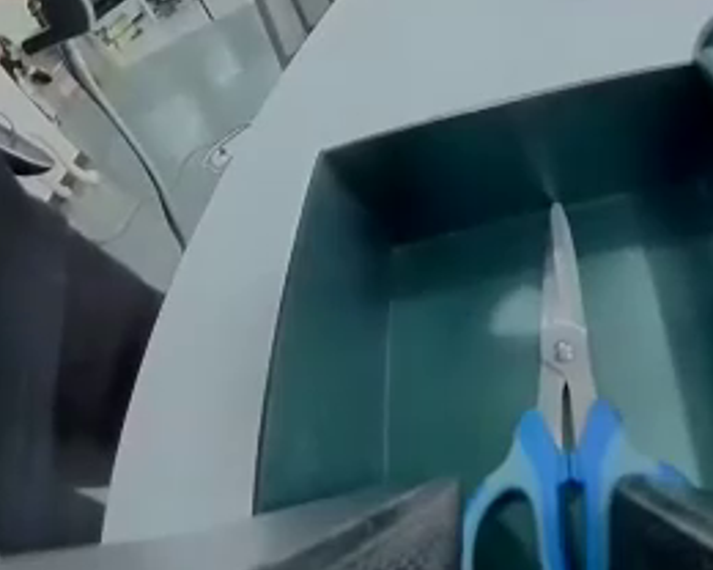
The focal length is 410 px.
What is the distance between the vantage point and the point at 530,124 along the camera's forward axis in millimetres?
126

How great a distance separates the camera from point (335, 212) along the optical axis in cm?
15.4

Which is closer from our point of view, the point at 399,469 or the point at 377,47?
the point at 399,469

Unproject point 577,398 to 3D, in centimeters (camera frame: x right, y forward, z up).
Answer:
(6.6, 11.3, -3.7)

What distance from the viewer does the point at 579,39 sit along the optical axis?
8.56 inches

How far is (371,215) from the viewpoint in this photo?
6.77 inches

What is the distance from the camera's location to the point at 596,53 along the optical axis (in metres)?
0.204

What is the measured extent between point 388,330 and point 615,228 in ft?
0.326

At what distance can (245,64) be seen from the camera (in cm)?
227.2

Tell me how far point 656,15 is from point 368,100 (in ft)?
0.698

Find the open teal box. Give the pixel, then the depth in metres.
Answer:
(330,349), 0.141 metres

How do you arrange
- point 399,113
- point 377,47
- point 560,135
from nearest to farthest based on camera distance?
point 560,135 → point 399,113 → point 377,47

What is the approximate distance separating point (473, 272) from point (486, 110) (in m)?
0.064

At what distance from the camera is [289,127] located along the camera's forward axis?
0.966ft

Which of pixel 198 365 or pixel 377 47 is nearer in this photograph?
pixel 198 365

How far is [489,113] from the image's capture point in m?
0.127

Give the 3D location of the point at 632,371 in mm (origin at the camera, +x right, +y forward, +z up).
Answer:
(86, 112, -30)

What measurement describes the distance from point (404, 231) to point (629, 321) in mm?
99
